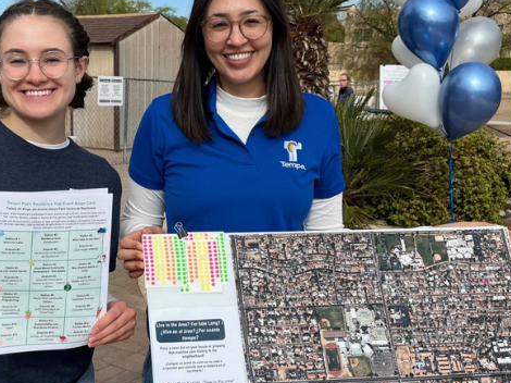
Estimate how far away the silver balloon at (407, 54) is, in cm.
593.8
